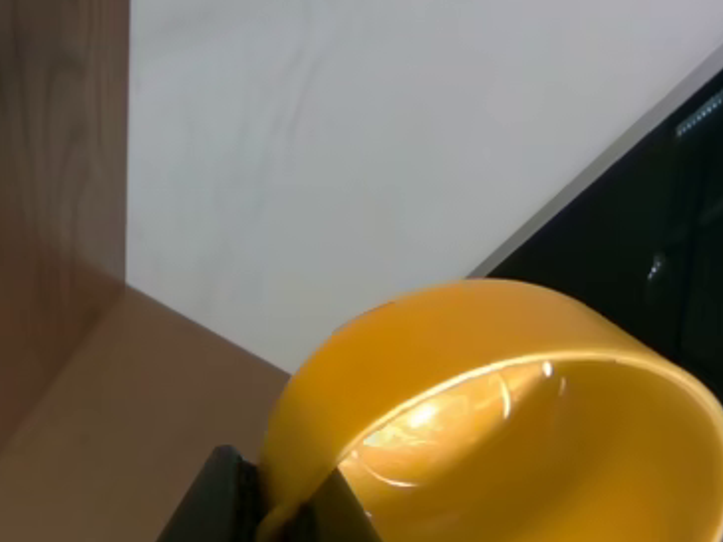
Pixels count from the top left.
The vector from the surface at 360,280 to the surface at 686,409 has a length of five hundred eighty-two millimetres.
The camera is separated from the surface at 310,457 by eighty millimetres.
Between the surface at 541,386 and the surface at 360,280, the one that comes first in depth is the surface at 541,386.
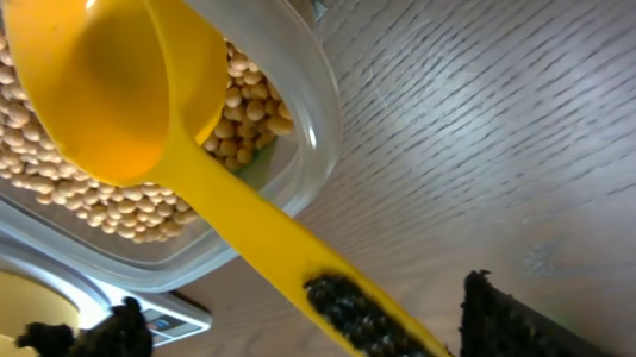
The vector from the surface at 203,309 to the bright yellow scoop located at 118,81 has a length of two hundred ninety-nine millimetres.
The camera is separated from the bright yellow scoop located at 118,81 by one hundred fifteen millimetres.
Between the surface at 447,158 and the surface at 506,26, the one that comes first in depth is the surface at 506,26.
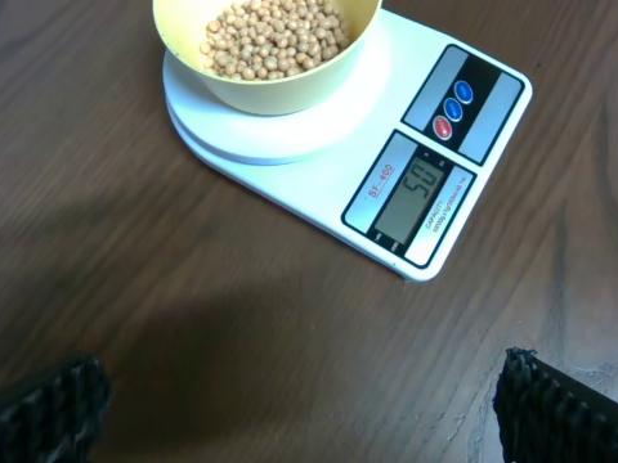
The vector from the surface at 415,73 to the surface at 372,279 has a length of one hundred thirty-two millimetres.
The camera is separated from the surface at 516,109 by two hundred fifty-eight millimetres.
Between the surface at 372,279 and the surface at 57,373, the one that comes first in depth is the surface at 57,373.
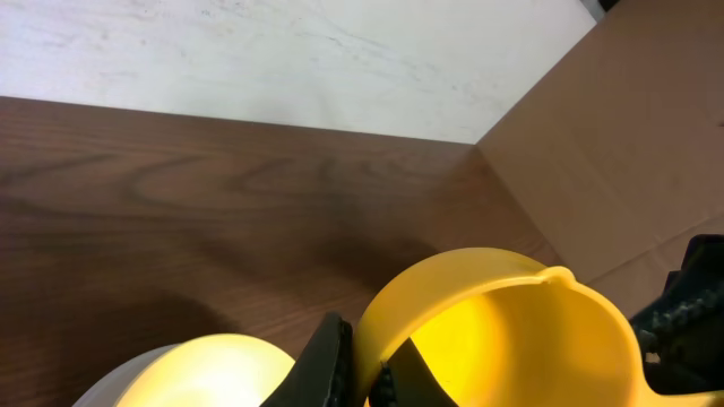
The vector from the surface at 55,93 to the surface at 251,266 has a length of two hundred forty millimetres.
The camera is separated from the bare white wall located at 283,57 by four hundred thirty-two millimetres.
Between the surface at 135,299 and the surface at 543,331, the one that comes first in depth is the surface at 543,331.
